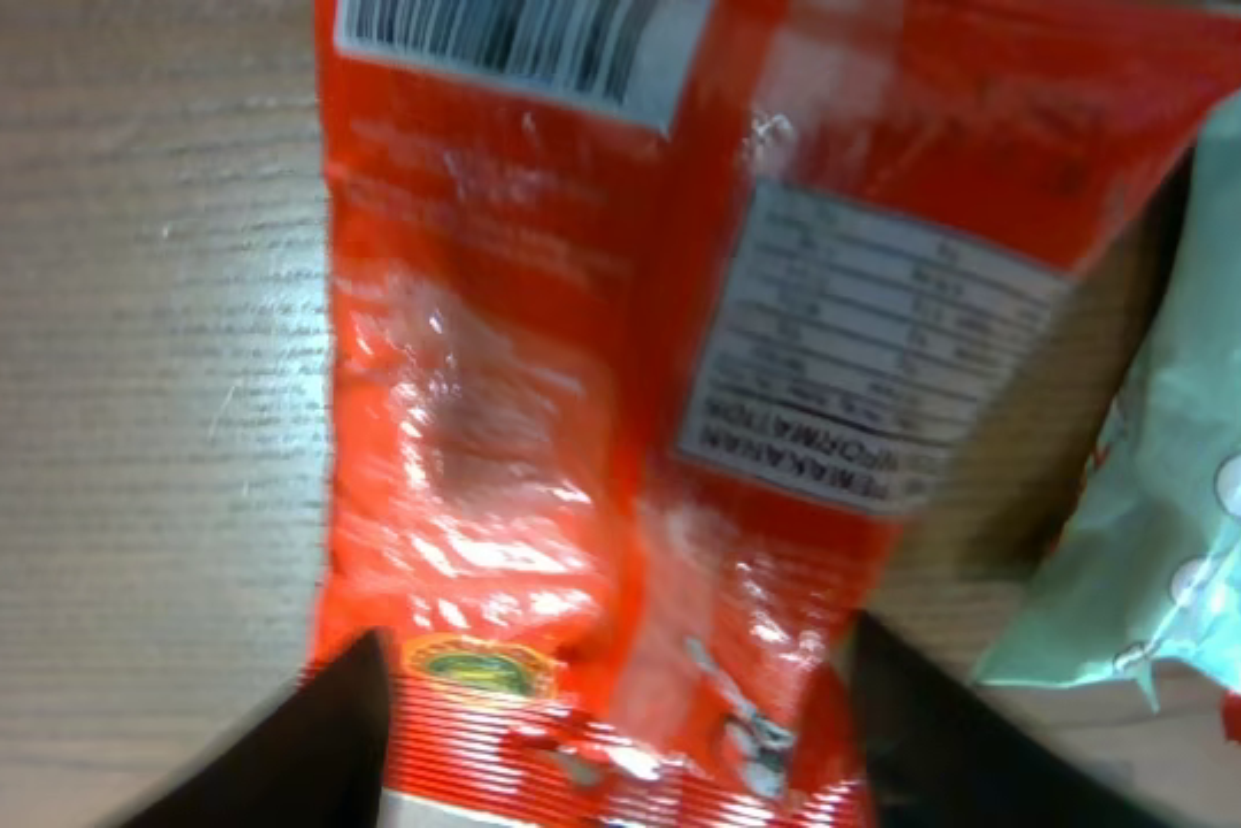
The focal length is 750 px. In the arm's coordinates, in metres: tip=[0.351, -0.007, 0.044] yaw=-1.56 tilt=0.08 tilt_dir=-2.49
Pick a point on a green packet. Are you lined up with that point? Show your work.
Green packet: at (1193, 571)
Going straight down, the gripper lands at: (589, 450)
Gap right in the image ≈ 0.106 m
Gap up in the image ≈ -0.011 m
Image right, in the arm's axes = (cos(yaw), sin(yaw)) = (cos(-1.56), sin(-1.56)) = (0.011, -1.000)
Image up, in the arm's axes = (-sin(yaw), cos(yaw)) = (1.000, 0.011)
Move = gap right × image right + gap up × image up = 0.106 × (0.011, -1.000) + (-0.011) × (1.000, 0.011) = (-0.010, -0.106) m
Goal = tip + move = (0.351, -0.007) + (-0.010, -0.106) = (0.341, -0.113) m
Length of the move = √((-0.010)² + (-0.106)²) = 0.106 m
Lined up (within 0.02 m)? 0.106 ≥ 0.02, so no
